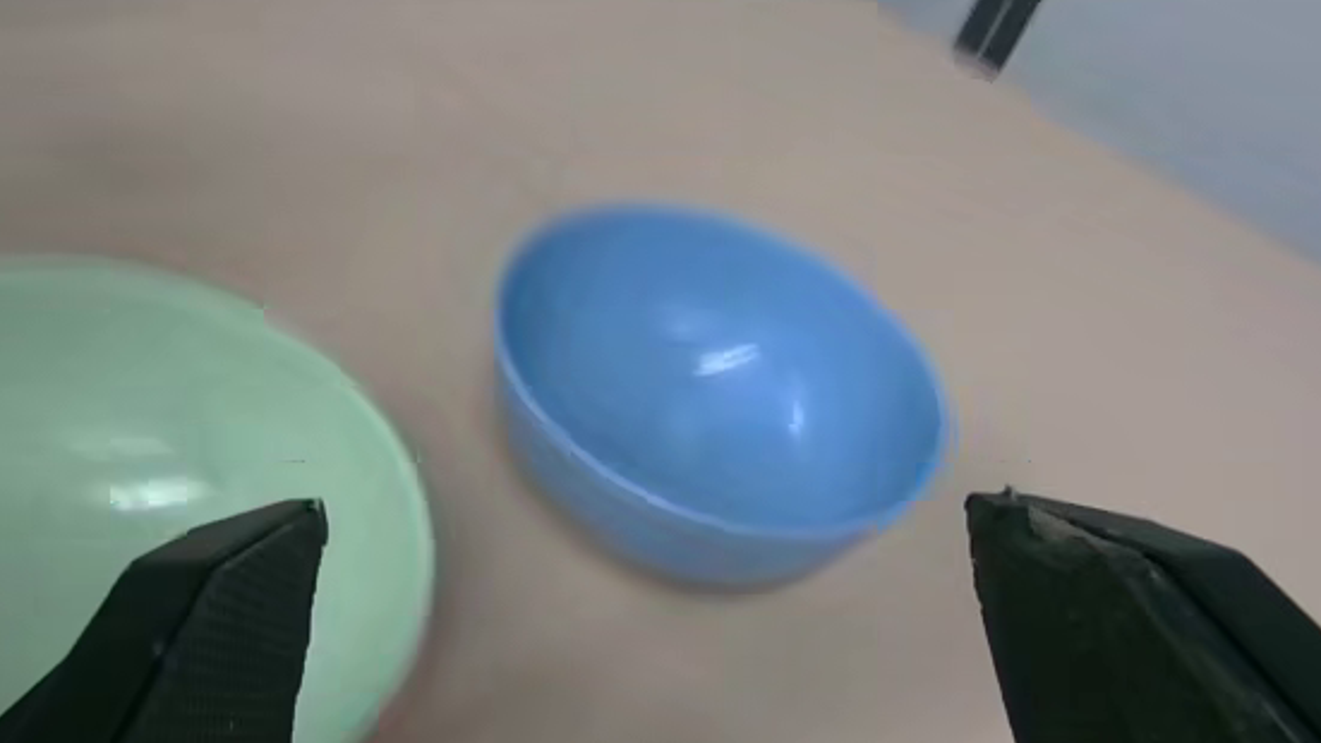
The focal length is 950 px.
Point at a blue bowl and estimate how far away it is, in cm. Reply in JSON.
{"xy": [727, 389], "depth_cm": 32.0}
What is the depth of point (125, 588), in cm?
7.4
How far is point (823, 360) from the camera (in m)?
0.32
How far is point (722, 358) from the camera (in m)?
0.32
